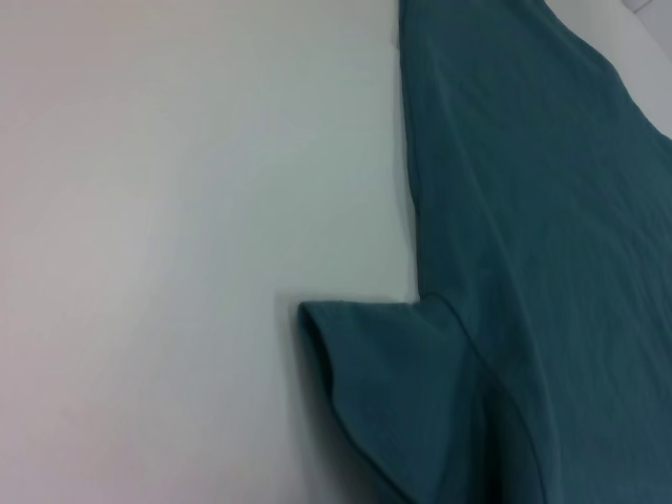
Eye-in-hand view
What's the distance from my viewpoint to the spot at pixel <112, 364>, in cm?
16.6
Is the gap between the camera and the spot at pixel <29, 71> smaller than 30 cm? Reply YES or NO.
YES
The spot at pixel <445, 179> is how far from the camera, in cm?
31.8
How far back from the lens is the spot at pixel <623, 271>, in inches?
17.5
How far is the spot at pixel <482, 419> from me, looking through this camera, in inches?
9.9
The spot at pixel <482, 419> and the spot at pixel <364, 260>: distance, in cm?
7.7
